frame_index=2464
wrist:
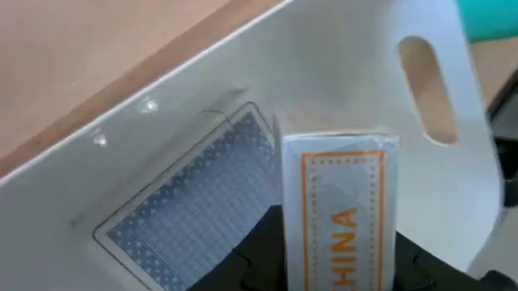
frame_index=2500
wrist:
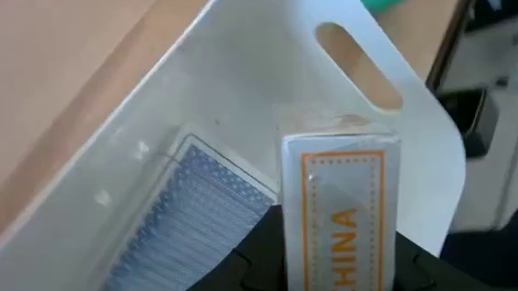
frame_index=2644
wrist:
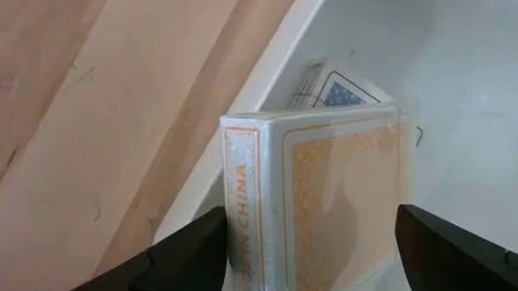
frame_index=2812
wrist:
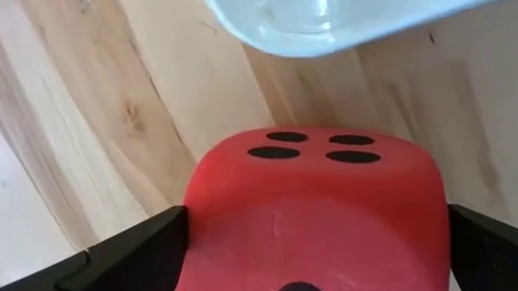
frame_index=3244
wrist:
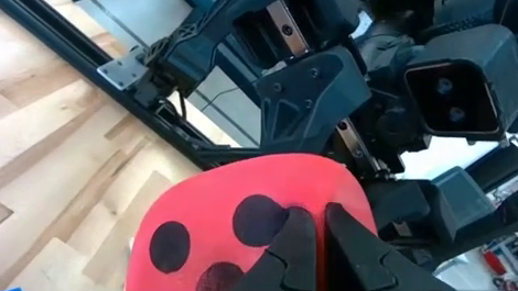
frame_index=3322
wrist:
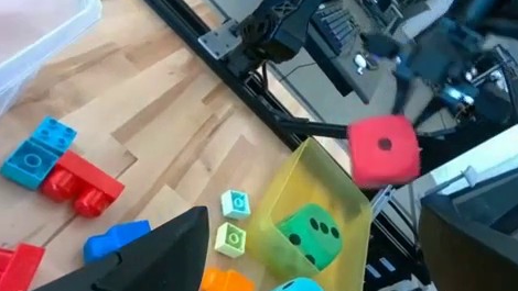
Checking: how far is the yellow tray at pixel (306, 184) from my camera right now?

0.659m

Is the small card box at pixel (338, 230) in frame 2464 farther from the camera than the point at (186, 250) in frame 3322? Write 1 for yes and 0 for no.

0

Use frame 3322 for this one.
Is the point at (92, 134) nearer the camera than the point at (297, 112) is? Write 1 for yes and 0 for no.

1

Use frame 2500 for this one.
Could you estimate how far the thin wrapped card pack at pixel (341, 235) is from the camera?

0.061m

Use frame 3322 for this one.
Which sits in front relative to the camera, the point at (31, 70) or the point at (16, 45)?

The point at (31, 70)

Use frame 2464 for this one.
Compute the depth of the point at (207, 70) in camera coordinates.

0.158m

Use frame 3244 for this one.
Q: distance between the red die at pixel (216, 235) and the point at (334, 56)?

0.094m

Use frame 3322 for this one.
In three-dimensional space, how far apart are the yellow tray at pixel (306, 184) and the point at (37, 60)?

0.490m

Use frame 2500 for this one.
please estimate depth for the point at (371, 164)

0.059m

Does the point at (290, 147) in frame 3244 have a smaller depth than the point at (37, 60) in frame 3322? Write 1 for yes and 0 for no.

1

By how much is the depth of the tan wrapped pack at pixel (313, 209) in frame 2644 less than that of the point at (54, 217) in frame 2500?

0.044m

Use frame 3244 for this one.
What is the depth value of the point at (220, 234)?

0.113m

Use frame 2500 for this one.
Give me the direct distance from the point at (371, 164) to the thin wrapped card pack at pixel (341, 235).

0.013m

